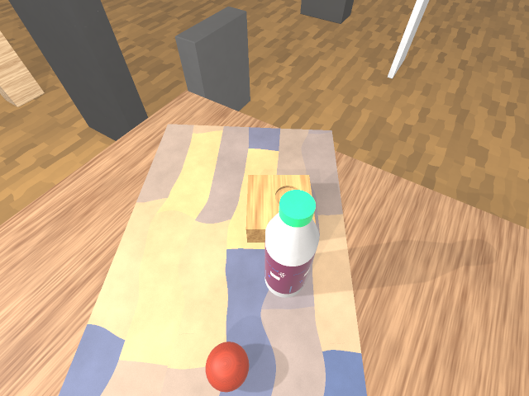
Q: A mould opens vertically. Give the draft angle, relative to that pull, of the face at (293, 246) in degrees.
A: 22°.
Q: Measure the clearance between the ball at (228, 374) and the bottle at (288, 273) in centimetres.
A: 7.3 centimetres.
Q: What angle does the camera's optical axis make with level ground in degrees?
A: 54°.
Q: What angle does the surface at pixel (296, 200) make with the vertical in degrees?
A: 90°.
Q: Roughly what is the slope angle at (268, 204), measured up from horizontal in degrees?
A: 0°.
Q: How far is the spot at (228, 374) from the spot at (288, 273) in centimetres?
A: 11.1 centimetres.
